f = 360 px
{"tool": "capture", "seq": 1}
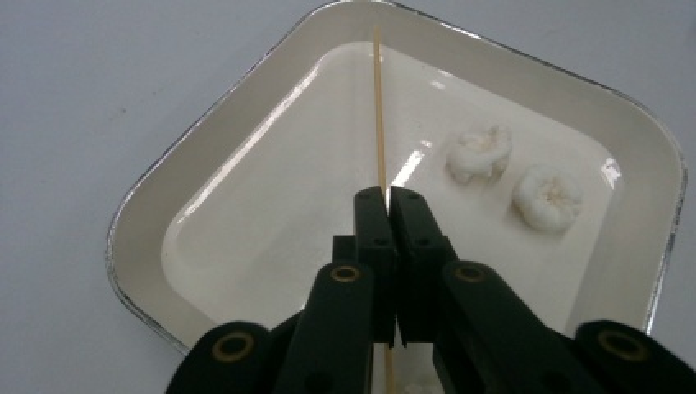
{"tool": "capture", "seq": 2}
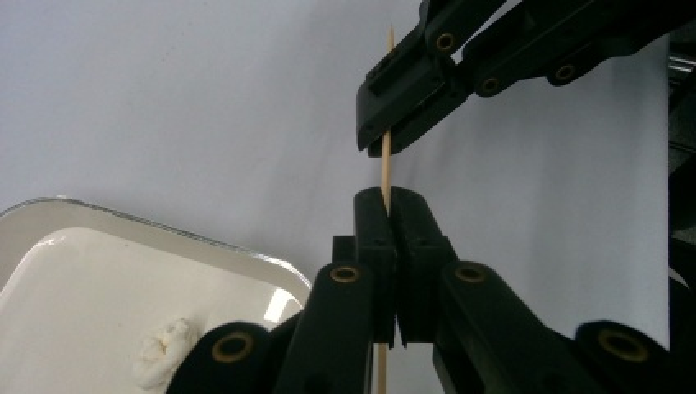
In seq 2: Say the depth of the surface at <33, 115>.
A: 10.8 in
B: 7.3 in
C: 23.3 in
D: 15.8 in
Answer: B
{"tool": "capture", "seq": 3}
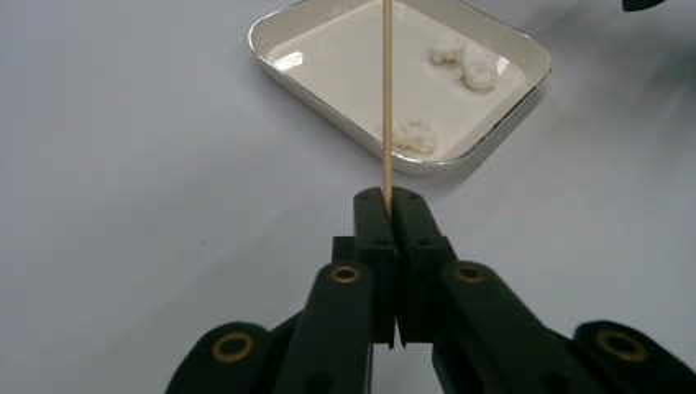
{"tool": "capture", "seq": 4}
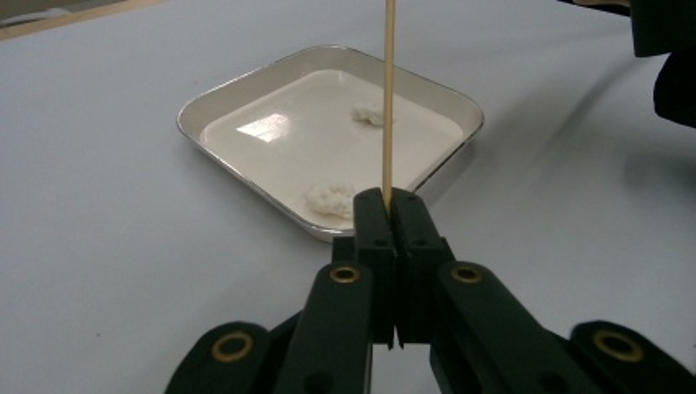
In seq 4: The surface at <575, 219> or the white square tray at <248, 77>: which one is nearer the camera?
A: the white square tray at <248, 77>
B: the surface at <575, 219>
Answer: B
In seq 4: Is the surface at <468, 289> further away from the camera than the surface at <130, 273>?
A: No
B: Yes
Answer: A
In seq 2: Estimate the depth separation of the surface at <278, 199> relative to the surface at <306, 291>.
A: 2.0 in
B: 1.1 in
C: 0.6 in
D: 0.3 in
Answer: B
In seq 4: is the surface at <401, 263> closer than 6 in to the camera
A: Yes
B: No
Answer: A
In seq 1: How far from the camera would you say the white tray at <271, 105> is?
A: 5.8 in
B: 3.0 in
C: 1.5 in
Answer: A
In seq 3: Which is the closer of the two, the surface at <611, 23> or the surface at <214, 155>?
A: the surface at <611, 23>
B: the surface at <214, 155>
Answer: B
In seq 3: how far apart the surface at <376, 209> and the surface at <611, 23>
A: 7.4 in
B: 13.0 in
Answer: B
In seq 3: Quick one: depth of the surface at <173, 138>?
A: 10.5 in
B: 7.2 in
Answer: B
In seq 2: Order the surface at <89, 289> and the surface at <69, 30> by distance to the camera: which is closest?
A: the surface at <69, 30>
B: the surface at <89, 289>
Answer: B
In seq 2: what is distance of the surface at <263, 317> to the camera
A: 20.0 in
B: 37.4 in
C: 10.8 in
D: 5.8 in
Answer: D
